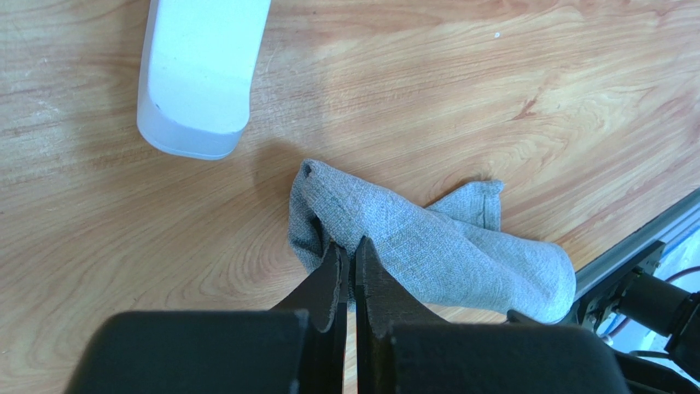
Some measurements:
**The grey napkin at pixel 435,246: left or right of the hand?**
Looks like right.

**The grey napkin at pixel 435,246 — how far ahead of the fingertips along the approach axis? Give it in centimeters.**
I'd say 1.5 cm.

